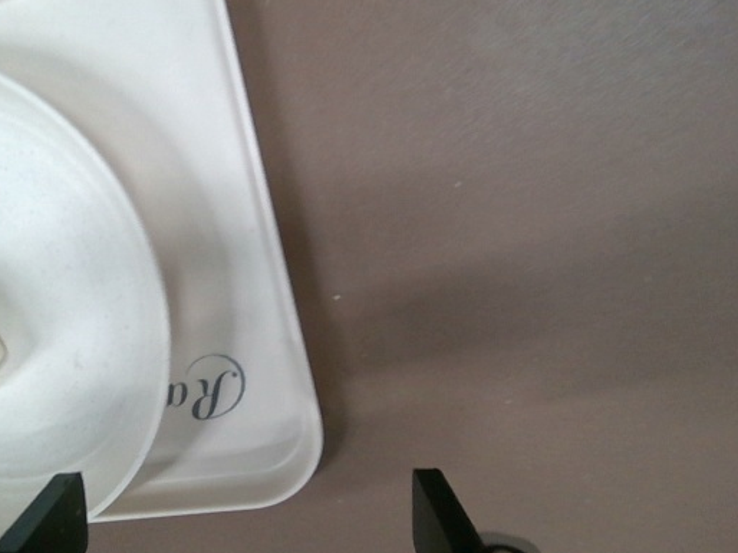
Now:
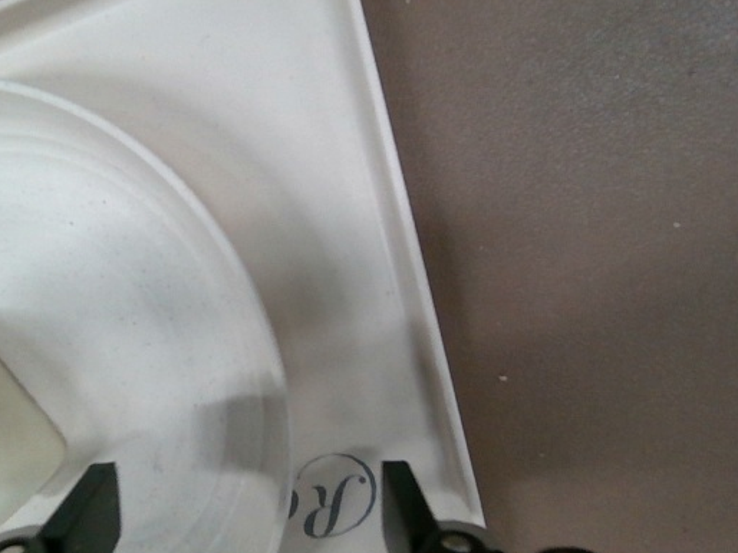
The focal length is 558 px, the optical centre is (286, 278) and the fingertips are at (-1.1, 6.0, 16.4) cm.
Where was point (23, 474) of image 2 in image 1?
out of view
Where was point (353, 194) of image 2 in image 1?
[226, 153]
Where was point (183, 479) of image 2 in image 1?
[97, 374]
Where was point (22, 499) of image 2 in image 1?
out of view
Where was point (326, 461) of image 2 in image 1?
[208, 360]
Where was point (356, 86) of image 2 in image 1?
[225, 69]
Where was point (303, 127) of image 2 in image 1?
[187, 98]
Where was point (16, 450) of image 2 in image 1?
out of view
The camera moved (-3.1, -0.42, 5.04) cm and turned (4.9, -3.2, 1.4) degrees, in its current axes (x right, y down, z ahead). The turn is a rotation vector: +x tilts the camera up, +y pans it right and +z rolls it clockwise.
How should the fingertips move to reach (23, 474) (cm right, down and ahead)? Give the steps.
In image 1: out of view, so can't triangulate
Depth ≈ 17.1 cm
Right of the camera = (x - centre x) · depth / focal length = (23 - 286) · 17.1 / 558 = -8.1 cm
Down from the camera = (y - centre y) · depth / focal length = (474 - 278) · 17.1 / 558 = 6.0 cm
From the fingertips = (right, down, depth) - fingertips = (-8.1, 6.0, 17.1) - (-1.1, 6.0, 16.4) = (-7.0, 0.0, 0.7) cm
Between the fingers? no
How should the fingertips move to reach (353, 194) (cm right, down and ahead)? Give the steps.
In image 1: (226, 153)
Lens distortion: small
Without the rotation = (226, 153) rotated by (-4.9, 3.2, -1.4) degrees = (256, 204)
Disparity in x = 256 - 353 = -97 px
Pixels from centre = 256 - 286 = -30 px
Depth = (focal length · move right - pixels from centre · move ahead) / disparity = (558 · (-3.1) - (-30) · 5.04) / (-97) = (-1729.8 - (-151.2)) / (-97) = -1578.6 / (-97) = 16.3 cm
Right of the camera = (x - centre x) · depth / focal length = (353 - 286) · 16.3 / 558 = 2.0 cm
Down from the camera = (y - centre y) · depth / focal length = (194 - 278) · 16.3 / 558 = -2.5 cm
From the fingertips = (right, down, depth) - fingertips = (2.0, -2.5, 16.3) - (-1.1, 6.0, 16.4) = (3.1, -8.5, -0.1) cm
Between the fingers? no
